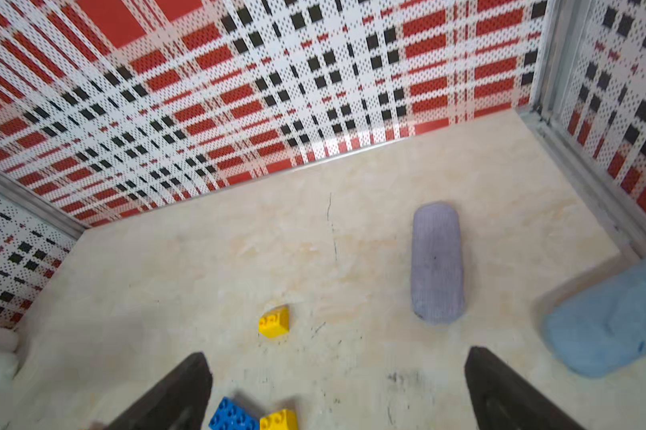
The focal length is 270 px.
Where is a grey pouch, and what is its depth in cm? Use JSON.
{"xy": [437, 262], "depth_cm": 32.9}
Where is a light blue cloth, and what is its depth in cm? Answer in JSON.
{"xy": [630, 316], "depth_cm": 24.5}
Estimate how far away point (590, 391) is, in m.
0.25
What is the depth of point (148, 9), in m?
0.43
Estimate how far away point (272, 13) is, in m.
0.43
